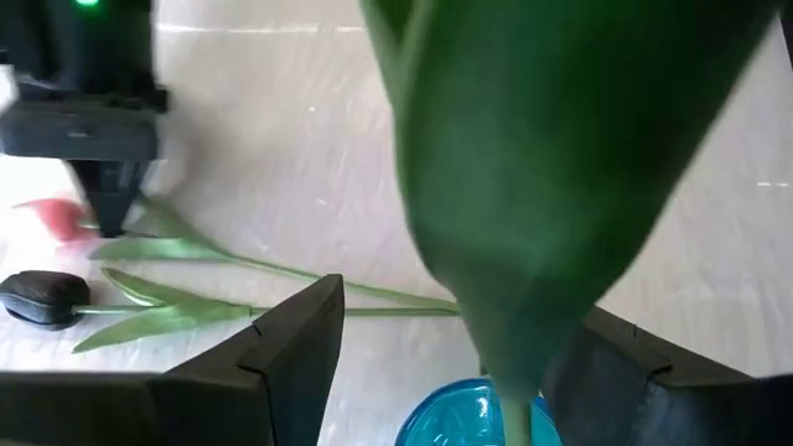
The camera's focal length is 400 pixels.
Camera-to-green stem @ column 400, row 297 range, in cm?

Around 23.5 centimeters

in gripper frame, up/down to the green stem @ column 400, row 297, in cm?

Down by 6.4 centimeters

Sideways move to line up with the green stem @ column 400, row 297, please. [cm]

Left by 0.9 centimeters

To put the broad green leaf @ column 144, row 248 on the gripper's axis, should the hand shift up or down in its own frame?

Down

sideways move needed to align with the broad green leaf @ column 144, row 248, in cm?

Left by 17.8 centimeters

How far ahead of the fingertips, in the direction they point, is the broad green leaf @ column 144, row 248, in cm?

Around 14.3 centimeters

